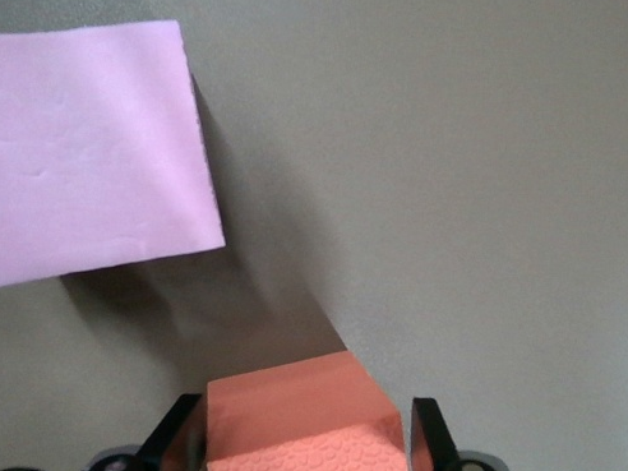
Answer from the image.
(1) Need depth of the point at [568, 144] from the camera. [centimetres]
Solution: That's 22.1 centimetres.
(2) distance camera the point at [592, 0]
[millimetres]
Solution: Roughly 216 millimetres.
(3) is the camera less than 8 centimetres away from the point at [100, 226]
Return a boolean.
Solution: false
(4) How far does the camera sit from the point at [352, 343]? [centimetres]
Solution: I'd estimate 21.0 centimetres.
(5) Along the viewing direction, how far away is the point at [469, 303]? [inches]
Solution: Roughly 8.6 inches from the viewpoint.
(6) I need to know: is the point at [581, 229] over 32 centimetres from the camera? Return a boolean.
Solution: false
